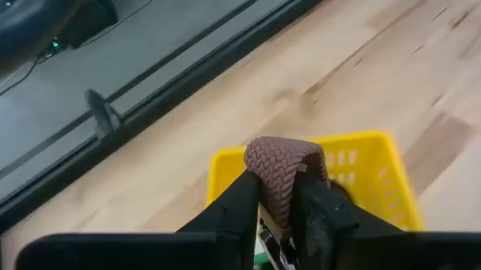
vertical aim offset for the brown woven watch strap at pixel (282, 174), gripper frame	1 centimeter up
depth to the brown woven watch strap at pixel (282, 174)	9 centimeters
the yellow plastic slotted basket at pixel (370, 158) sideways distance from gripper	6 centimeters to the right
